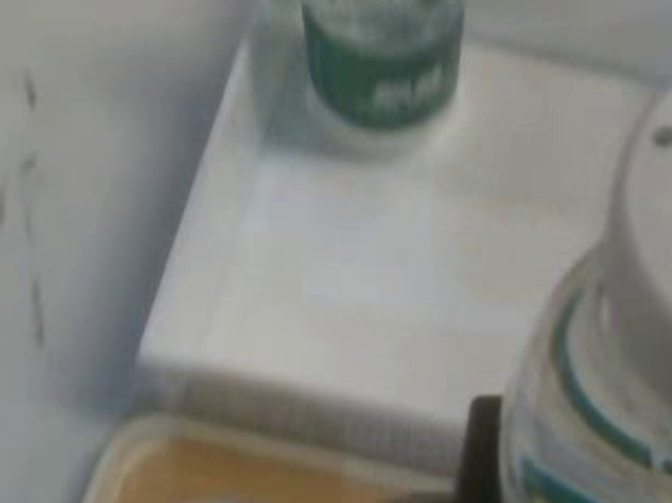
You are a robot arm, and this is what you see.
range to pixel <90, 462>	51.8 centimetres
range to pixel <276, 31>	52.5 centimetres
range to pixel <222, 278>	53.7 centimetres
